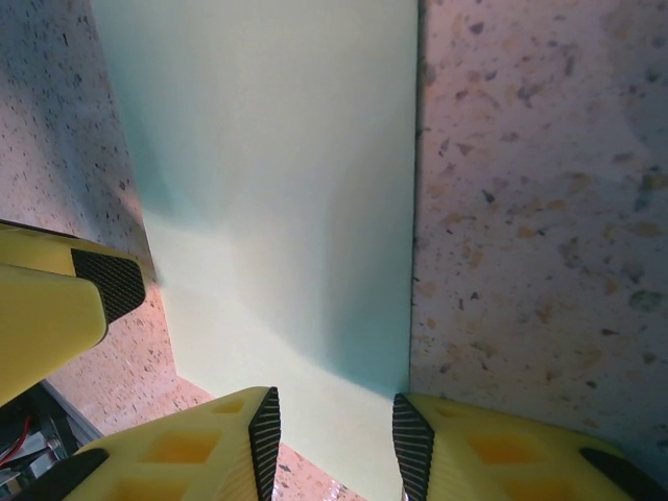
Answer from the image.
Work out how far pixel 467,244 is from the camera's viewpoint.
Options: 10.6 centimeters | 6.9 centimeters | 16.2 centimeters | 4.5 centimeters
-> 6.9 centimeters
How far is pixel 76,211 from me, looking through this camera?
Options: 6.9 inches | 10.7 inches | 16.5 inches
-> 6.9 inches
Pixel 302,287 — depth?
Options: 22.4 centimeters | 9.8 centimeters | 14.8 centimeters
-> 9.8 centimeters
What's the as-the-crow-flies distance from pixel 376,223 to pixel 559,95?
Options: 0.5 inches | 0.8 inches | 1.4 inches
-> 1.4 inches
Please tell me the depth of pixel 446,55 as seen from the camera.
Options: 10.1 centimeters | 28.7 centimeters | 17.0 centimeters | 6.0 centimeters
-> 6.0 centimeters
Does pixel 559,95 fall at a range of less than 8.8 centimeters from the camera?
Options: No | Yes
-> Yes
